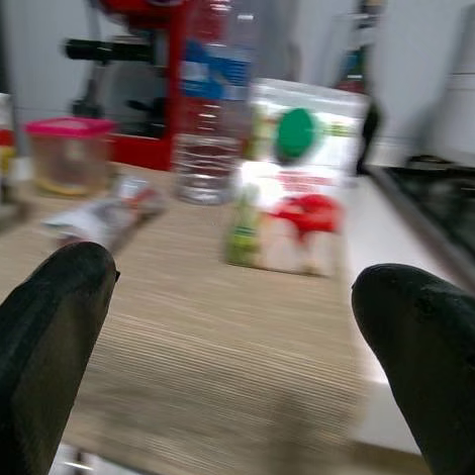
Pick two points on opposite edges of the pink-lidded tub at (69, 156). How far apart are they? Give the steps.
Real span: about 7.2 cm
Edge pixels: (32, 156), (108, 156)
Apparent span = 108 - 32 = 76 px
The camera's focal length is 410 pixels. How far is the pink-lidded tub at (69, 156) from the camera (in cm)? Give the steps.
Distance = focal length * real span / apparent span = 410 * 7.2 / 76 = 38.8 cm
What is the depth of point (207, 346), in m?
0.185
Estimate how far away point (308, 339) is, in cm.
19.4
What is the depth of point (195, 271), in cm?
25.2
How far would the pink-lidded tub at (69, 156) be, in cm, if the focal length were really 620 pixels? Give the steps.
Distance = focal length * real span / apparent span = 620 * 7.2 / 76 = 58.7 cm
